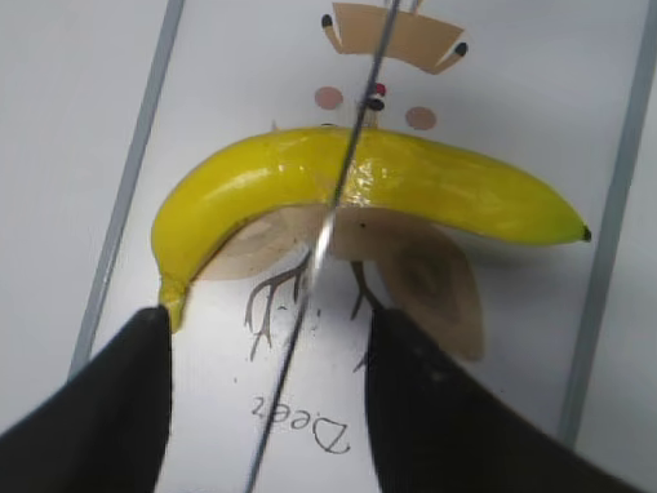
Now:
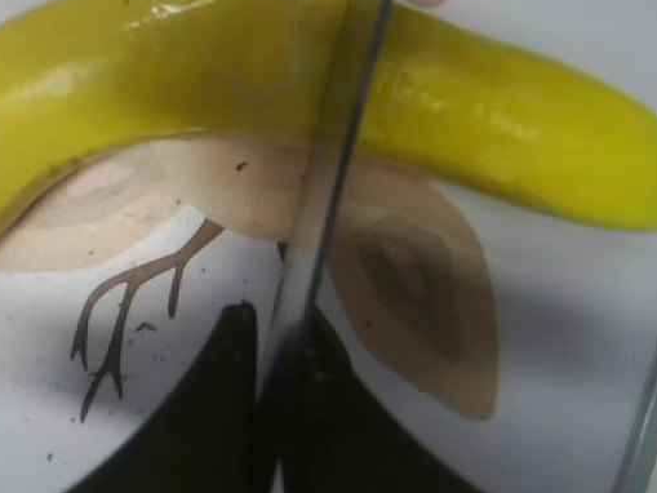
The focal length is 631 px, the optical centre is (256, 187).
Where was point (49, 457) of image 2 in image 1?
[235, 380]
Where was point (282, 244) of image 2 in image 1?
[353, 263]
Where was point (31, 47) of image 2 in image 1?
[227, 168]
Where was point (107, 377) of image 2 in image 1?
[263, 336]
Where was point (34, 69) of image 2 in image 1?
[228, 177]
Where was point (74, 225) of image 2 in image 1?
[242, 254]
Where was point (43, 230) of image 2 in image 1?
[227, 257]
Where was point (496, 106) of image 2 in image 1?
[448, 182]
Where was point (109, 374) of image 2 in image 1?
[264, 335]
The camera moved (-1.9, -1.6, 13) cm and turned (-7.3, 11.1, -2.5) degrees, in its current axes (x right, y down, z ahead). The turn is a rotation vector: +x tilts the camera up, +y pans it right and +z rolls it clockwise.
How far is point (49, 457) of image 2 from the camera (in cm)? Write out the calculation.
Match in image 1: (235, 380)
Lens distortion: small
With the camera's turn undone = (235, 380) rotated by (7.3, -11.1, 2.5) degrees = (106, 295)
Shift in y = 295 - 457 = -162 px
Pixels from centre = 295 - 187 = 108 px
Depth = (focal length · move down - pixels from centre · move ahead) / shift = (631 · (-1.6) - 108 · 13) / (-162) = (-1009.6 - 1404) / (-162) = -2413.6 / (-162) = 14.9 cm
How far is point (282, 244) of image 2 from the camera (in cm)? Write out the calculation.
Match in image 1: (353, 263)
Lens distortion: small
With the camera's turn undone = (353, 263) rotated by (7.3, -11.1, 2.5) degrees = (228, 183)
Shift in y = 183 - 244 = -61 px
Pixels from centre = 183 - 187 = -4 px
Depth = (focal length · move down - pixels from centre · move ahead) / shift = (631 · (-1.6) - (-4) · 13) / (-61) = (-1009.6 - (-52)) / (-61) = -957.6 / (-61) = 15.7 cm
